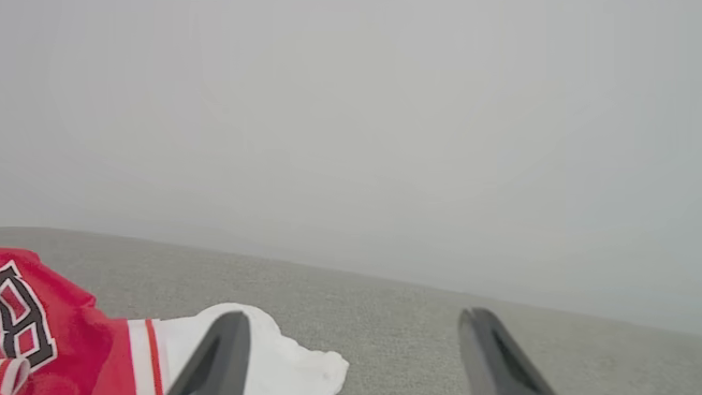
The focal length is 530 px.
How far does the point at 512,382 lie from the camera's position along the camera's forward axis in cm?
7.7

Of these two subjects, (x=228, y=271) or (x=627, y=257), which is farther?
(x=627, y=257)

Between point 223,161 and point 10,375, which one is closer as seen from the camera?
point 10,375

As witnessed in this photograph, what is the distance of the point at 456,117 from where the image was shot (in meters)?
0.56

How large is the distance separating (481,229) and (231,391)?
55.6 cm

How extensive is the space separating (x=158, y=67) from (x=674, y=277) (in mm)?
652

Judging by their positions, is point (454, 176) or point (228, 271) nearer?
point (228, 271)

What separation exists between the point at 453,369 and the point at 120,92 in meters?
0.42

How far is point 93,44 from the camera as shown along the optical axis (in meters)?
0.52

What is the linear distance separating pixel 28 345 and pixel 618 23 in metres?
0.56

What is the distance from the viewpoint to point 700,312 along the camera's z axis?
66.8 centimetres

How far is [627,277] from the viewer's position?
0.65 m

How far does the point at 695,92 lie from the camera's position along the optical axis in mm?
557

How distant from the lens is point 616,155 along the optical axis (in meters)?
0.58

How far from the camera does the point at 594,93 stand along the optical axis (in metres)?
0.55

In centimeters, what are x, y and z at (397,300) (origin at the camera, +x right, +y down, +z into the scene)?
(3.6, 8.0, 40.5)

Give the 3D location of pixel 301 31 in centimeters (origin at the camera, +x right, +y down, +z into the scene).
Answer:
(-4.8, -15.8, 52.1)

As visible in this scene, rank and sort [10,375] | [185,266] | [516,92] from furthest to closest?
[516,92] → [185,266] → [10,375]

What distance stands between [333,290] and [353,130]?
211mm

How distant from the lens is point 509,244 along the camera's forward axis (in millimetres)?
622

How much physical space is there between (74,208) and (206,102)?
0.658 ft

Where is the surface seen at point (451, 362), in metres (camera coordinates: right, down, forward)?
(0.066, 0.110, 0.341)

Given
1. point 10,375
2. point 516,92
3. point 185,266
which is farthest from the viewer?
point 516,92
